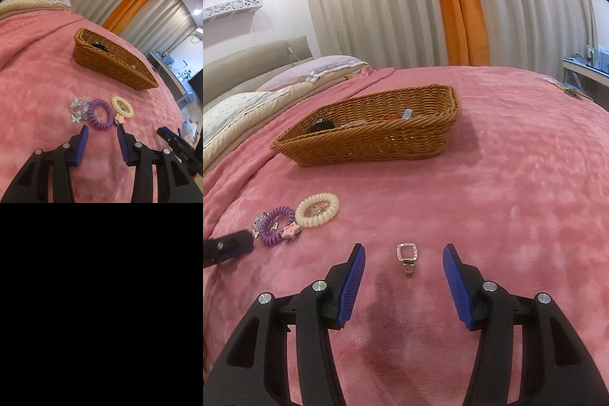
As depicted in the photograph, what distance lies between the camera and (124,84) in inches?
10.57

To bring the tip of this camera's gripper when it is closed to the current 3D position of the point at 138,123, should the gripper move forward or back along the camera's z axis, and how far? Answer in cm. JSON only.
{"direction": "forward", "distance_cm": 6.7}

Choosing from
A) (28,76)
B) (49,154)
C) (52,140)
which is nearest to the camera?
(49,154)

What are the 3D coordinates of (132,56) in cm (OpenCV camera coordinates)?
(13.1, -19.1, 36.0)

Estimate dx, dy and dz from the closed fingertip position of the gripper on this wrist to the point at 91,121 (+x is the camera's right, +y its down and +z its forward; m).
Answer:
(-0.017, -0.008, 0.009)

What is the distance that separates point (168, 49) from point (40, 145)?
113.93 inches

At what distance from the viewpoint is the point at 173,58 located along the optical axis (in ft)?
5.637

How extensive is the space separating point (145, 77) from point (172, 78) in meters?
1.591

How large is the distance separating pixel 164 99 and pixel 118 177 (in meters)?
0.477

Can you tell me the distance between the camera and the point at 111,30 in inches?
61.00

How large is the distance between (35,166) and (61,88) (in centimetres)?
11.9

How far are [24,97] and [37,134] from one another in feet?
0.175

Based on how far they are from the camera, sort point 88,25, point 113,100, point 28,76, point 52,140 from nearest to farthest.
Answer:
1. point 52,140
2. point 28,76
3. point 113,100
4. point 88,25

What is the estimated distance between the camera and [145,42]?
5.689 ft

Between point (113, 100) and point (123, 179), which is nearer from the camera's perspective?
point (123, 179)

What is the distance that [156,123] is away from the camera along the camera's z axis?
0.242 meters

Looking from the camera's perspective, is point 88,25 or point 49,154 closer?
point 49,154

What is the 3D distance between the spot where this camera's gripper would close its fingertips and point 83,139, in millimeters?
38

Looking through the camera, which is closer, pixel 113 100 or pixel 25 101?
pixel 25 101

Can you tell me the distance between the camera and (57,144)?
0.306 ft

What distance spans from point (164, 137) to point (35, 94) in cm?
25.3

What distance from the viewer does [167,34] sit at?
57.84 inches

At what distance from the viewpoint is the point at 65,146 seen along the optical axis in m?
0.075

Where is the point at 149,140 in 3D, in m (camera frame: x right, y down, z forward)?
(0.107, 0.088, 0.183)

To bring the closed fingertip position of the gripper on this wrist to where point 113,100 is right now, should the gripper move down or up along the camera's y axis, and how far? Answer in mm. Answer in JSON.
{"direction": "up", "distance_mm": 40}

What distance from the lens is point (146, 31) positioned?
1.522 meters

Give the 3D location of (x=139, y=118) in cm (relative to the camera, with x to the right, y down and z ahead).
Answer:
(8.8, 3.9, 21.0)
